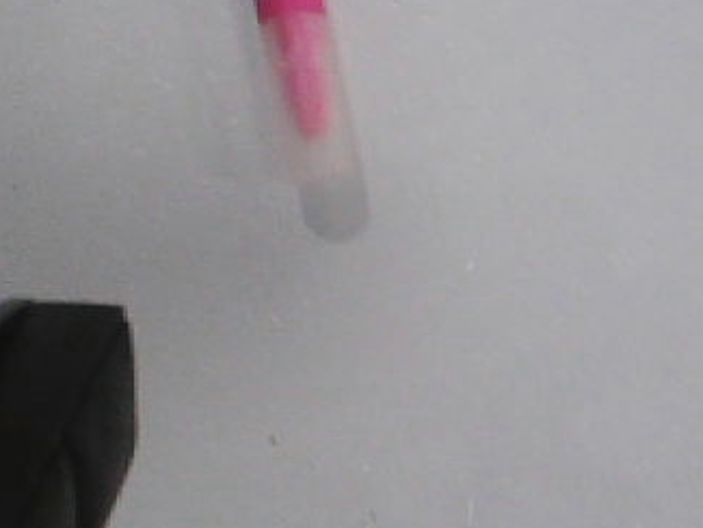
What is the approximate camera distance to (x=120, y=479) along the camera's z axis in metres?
0.109

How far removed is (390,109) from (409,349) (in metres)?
0.053

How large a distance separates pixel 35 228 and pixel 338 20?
0.263ft

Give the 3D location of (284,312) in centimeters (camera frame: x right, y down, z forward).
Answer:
(-1.5, 1.0, 23.7)

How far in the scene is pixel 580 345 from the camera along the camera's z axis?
0.768 feet

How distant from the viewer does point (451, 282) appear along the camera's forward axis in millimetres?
236

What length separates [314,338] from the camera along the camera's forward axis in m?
0.237

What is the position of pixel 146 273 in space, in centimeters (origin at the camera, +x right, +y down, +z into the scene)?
(-4.5, 0.2, 23.9)

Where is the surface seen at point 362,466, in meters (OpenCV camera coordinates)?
(0.003, 0.043, 0.236)

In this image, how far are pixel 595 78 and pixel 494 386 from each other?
0.072 metres

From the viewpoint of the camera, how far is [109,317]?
0.365ft

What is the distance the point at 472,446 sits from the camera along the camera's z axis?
9.26 inches

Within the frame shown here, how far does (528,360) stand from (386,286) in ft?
0.116

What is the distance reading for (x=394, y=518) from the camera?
23.6 cm

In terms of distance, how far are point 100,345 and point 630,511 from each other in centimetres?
16.1

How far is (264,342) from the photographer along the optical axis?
23.7 cm

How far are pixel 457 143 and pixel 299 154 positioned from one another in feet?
0.116

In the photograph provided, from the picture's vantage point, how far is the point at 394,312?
236 mm
